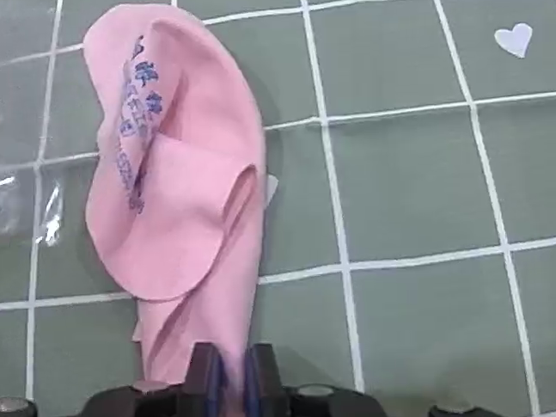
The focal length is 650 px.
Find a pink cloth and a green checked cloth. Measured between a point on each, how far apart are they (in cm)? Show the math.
Pink cloth: pixel (167, 161), depth ≈ 18.4 cm
Green checked cloth: pixel (417, 15), depth ≈ 20.6 cm
Difference across the image ≈ 9.6 cm
Depth difference = 20.6 − 18.4 = 2.2 cm
Total distance = √(difference across the image² + depth difference²) = √(9.6² + 2.2²) = 9.8 cm
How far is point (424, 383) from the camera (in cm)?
15.8
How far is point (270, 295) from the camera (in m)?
0.17
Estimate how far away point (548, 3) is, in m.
0.20
